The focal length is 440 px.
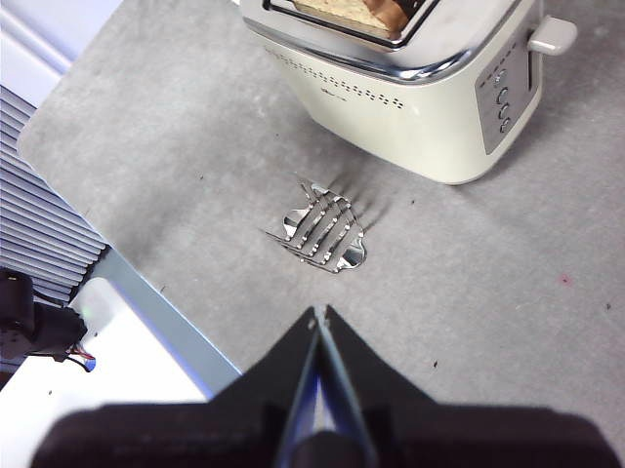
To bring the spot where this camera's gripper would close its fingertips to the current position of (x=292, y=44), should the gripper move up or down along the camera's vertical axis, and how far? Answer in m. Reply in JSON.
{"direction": "up", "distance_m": 0.189}

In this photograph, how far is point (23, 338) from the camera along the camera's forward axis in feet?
1.634

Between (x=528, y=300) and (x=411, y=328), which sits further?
(x=411, y=328)

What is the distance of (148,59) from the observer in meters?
0.762

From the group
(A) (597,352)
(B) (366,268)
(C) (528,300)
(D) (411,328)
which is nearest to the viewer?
(A) (597,352)

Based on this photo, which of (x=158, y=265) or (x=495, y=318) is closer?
(x=495, y=318)

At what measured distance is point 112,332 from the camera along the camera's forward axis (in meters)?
0.567

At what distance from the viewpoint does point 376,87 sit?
33.4 centimetres

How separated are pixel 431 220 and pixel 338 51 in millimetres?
196

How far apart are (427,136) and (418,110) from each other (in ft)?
0.121

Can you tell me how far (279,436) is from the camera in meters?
0.069

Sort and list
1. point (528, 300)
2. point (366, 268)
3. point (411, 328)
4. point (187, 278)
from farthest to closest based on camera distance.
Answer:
1. point (187, 278)
2. point (366, 268)
3. point (411, 328)
4. point (528, 300)

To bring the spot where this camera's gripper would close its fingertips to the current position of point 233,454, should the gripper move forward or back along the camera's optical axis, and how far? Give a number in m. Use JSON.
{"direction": "back", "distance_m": 0.070}

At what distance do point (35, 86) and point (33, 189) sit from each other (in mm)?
332

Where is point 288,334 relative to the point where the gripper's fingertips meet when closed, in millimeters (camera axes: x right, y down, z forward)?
(-9, -4, -15)

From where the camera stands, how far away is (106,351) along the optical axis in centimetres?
55.9

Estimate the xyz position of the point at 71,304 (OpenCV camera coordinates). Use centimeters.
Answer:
(-34.5, 10.1, 61.5)

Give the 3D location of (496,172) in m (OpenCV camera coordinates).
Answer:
(0.176, -0.060, 0.440)

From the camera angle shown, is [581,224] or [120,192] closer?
[581,224]

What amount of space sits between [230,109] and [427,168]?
13.14 inches

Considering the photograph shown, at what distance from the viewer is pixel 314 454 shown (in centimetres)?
7.7

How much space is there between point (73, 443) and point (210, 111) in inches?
25.40

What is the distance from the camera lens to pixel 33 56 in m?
1.263

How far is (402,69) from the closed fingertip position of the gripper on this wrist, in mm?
240

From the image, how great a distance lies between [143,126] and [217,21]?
211 mm

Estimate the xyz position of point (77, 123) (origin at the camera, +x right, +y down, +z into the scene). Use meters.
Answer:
(-0.426, -0.192, 0.777)

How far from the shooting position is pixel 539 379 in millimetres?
361
